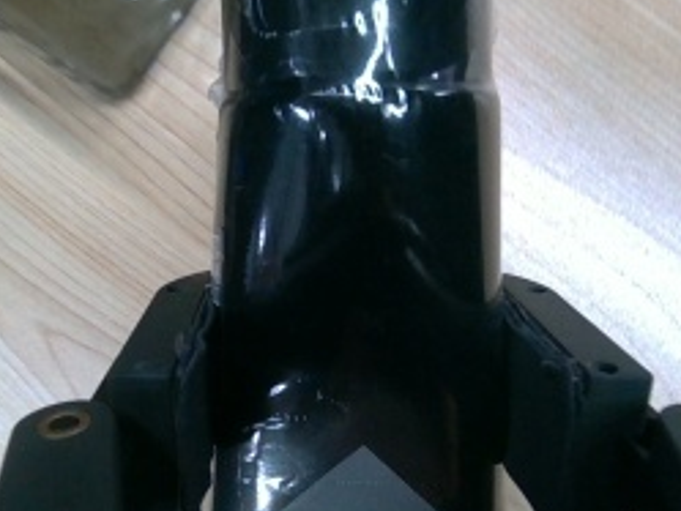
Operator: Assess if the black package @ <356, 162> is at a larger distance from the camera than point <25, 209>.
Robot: No.
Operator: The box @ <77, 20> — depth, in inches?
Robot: Roughly 6.3 inches from the viewpoint.
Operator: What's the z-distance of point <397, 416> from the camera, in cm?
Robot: Around 7.3 centimetres.
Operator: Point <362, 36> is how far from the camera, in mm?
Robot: Depth: 75 millimetres.
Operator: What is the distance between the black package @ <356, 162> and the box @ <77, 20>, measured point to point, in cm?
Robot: That's roughly 12.5 centimetres.
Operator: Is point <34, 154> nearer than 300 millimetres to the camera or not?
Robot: Yes.
